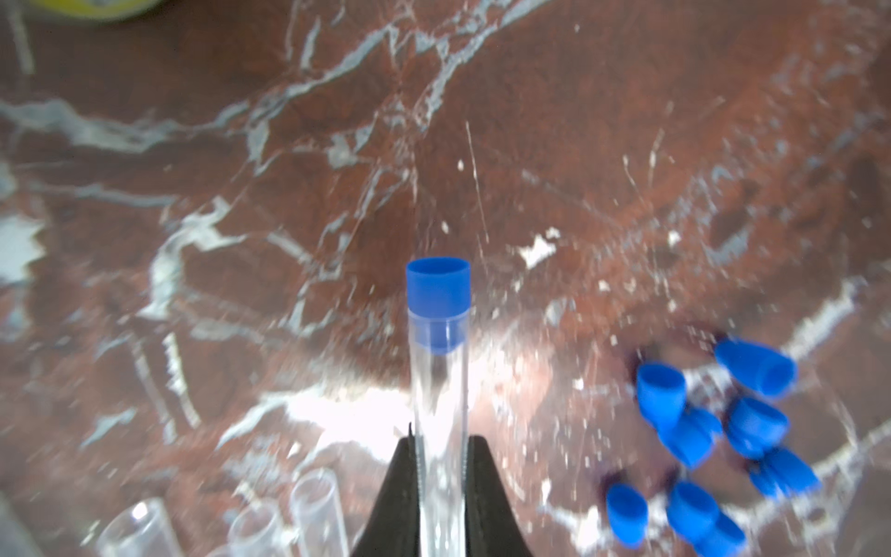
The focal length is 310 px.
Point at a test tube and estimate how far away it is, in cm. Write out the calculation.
Position in the image: (317, 513)
Edge pixels: (293, 520), (342, 511)
Size in pixels = √((342 - 293)² + (520 - 511)²) = 50 px
Real size ≈ 1.9 cm
Distance = focal length × real size / size in pixels = 310 × 1.9 / 50 = 11.8 cm
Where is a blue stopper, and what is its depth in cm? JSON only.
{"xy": [626, 503], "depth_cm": 13.1}
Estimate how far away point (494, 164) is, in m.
0.10
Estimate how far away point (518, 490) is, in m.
0.13
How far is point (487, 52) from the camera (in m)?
0.09
